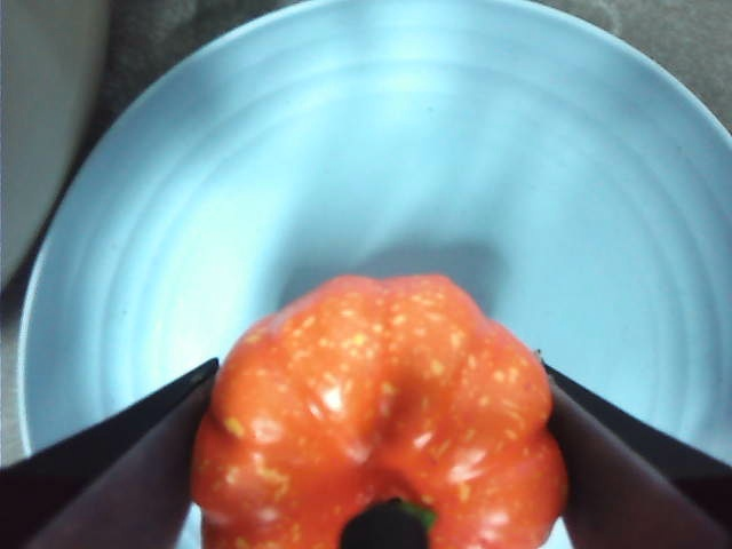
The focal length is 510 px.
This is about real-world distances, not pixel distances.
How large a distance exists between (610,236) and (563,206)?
0.63 inches

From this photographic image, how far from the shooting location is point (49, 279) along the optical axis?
134 millimetres

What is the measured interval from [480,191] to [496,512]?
9.2 centimetres

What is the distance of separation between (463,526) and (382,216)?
3.57 inches

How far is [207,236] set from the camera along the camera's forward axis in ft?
0.502

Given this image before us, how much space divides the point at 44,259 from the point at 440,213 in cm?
10.7

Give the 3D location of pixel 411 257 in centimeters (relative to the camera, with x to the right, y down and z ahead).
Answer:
(1.1, -0.5, 15.5)

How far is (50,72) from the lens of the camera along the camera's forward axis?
111mm

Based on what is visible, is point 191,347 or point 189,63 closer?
point 189,63

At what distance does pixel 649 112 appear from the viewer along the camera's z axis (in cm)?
13.3

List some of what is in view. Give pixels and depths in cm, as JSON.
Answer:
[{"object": "plate", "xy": [378, 150], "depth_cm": 15.2}, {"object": "pumpkin", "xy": [378, 390], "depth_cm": 9.1}]

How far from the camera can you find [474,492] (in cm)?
8.9

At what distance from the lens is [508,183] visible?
15.1 cm

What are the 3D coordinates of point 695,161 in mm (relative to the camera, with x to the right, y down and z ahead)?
(83, -29, 134)

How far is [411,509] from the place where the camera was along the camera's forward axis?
7.6cm

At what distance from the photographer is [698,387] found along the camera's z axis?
0.495 feet

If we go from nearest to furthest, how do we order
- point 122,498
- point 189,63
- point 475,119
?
point 122,498, point 189,63, point 475,119

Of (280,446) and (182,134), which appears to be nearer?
(280,446)
